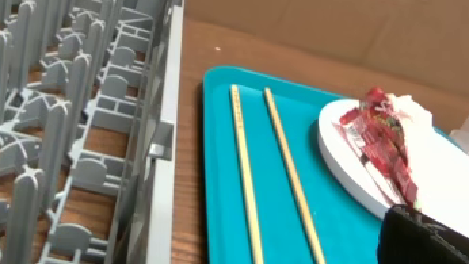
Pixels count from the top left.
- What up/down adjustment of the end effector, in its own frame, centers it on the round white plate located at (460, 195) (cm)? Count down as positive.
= +22.2
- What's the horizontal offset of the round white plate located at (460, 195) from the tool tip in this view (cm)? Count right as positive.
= +27.7
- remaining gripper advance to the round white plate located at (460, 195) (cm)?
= 25.1
